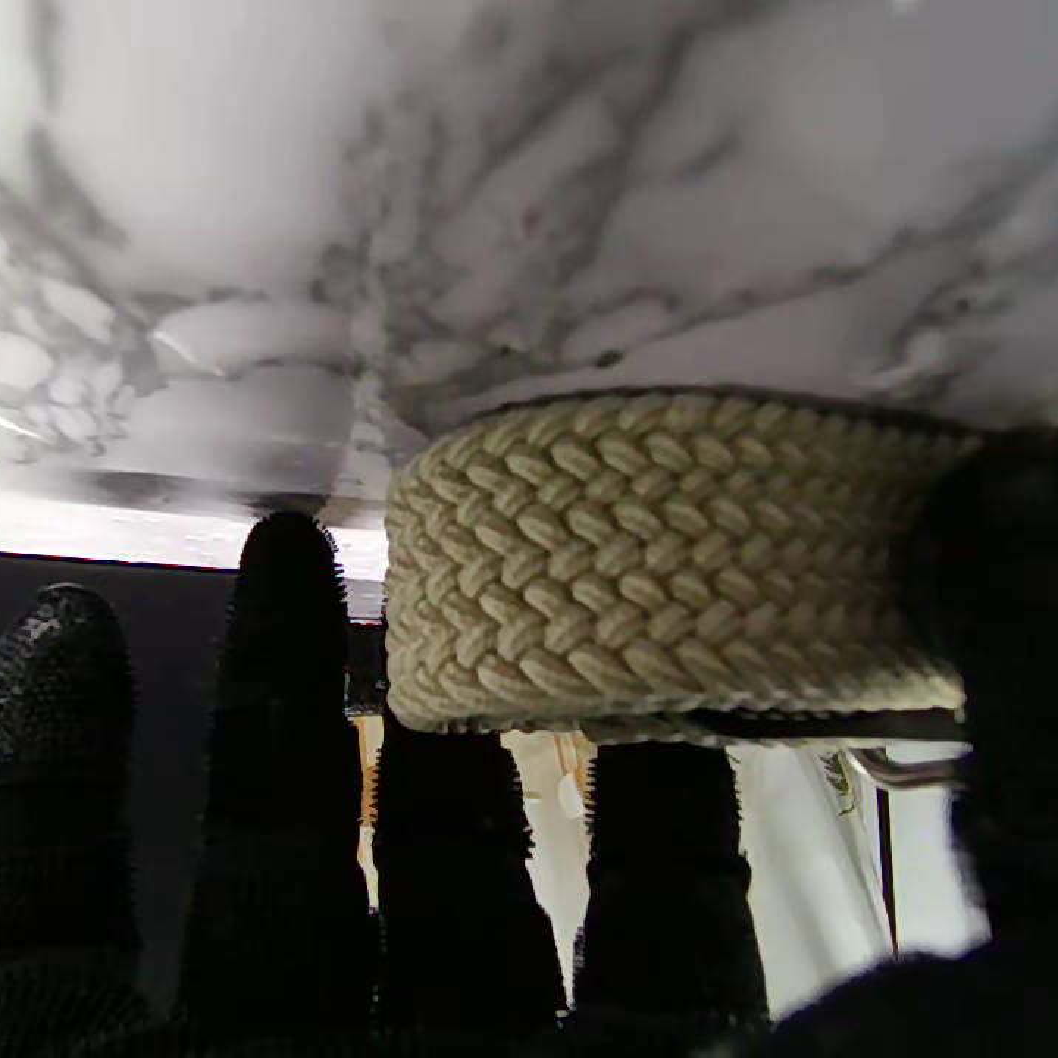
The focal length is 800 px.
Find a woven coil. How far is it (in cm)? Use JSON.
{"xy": [639, 538], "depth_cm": 7.5}
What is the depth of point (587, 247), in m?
0.061
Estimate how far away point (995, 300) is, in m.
0.068
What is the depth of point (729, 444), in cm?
7.6
